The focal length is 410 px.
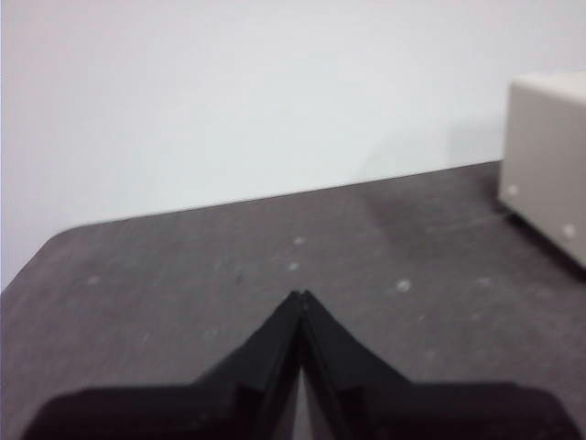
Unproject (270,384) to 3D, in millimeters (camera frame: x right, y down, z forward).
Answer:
(-6, 31, 79)

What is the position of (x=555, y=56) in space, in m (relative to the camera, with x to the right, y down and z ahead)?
(0.465, -0.300, 0.760)

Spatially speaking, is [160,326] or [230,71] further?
[230,71]

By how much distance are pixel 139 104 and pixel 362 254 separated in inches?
17.49

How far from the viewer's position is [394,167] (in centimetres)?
81.2

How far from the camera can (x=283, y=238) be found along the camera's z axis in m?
0.646

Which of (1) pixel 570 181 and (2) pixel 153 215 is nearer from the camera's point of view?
(1) pixel 570 181

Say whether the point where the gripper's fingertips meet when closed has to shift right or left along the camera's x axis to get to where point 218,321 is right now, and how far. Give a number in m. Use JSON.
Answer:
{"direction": "left", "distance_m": 0.097}

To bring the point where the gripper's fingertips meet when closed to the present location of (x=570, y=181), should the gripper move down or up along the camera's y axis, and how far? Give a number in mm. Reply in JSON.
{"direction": "up", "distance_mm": 71}

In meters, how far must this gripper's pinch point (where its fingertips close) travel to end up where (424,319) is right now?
0.359

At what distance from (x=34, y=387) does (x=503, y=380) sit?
18.01 inches

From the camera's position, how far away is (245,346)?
9.4 cm

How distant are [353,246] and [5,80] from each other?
1.966 feet

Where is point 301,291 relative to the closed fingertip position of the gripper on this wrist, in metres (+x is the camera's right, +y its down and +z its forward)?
(0.001, 0.059, 0.397)

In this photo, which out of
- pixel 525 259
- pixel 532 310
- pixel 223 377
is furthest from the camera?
pixel 525 259

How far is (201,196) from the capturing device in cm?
78.4

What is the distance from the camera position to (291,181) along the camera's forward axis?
2.609 ft

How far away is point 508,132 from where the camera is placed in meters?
0.552

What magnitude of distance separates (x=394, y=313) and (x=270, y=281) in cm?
16.8

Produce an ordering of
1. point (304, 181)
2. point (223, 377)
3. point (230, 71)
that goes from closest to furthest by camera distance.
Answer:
point (223, 377) < point (230, 71) < point (304, 181)

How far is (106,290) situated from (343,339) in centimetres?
56.1

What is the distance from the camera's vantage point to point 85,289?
58.5cm

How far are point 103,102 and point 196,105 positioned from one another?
0.489ft

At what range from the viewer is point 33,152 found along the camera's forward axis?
27.82 inches

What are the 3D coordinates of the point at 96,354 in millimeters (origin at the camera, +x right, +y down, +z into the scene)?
(-226, 148, 464)

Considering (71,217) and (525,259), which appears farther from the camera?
(71,217)

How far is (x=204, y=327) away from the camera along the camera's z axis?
0.481 m
